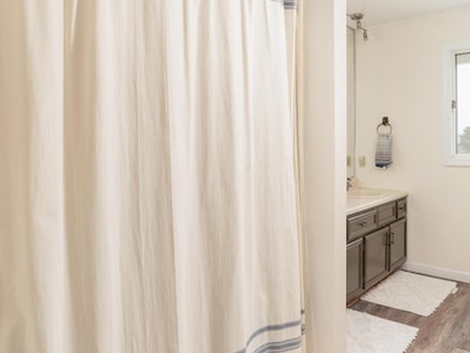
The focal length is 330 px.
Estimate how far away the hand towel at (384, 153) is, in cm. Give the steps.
Edges: (383, 134), (383, 167)
Physical span ≈ 33.7 cm
Span in pixels = 167 − 134 = 33 px
Depth = focal length × physical span ÷ span in pixels = 330 × 33.7 ÷ 33 = 337.0 cm
